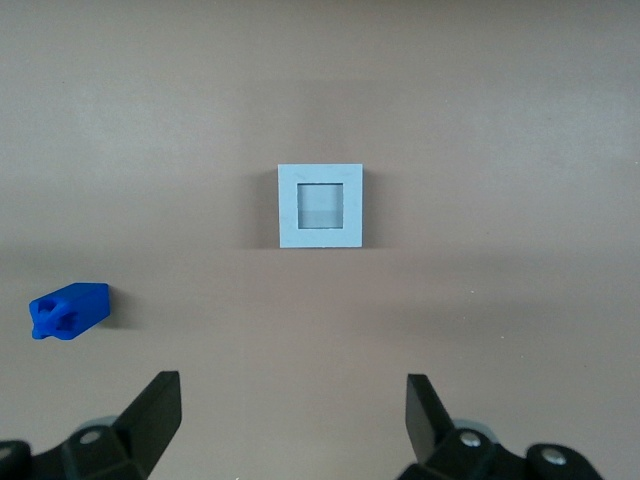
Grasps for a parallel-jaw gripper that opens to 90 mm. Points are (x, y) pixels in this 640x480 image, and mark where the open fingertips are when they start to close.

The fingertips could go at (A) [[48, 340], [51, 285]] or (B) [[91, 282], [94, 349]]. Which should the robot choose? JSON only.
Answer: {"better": "A", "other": "misses"}

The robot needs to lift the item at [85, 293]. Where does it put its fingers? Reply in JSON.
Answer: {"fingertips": [[35, 286], [87, 343]]}

